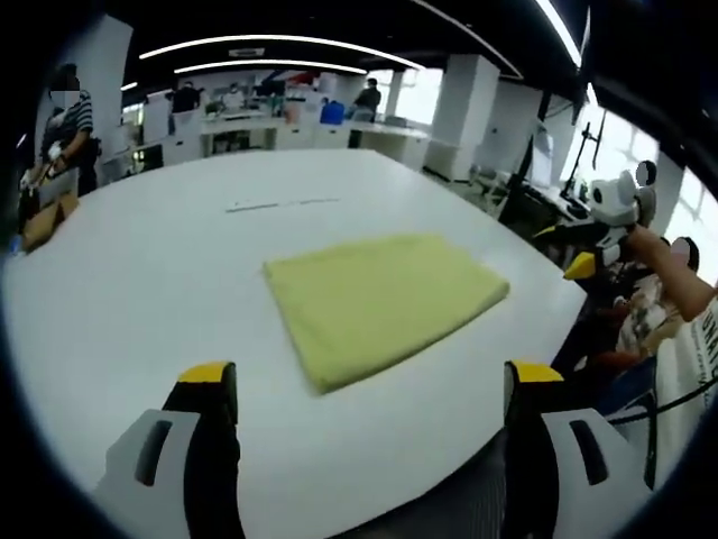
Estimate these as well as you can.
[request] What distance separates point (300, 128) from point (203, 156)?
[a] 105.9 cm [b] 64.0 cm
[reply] a
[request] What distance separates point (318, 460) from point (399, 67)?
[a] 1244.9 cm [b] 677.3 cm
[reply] b
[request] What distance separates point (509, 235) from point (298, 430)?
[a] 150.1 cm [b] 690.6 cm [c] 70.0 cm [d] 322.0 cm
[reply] c
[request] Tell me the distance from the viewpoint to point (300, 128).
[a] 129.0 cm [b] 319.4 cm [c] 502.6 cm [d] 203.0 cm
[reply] d
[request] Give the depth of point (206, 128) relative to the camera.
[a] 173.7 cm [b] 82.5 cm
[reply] a
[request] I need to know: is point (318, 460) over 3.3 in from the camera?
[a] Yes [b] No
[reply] a
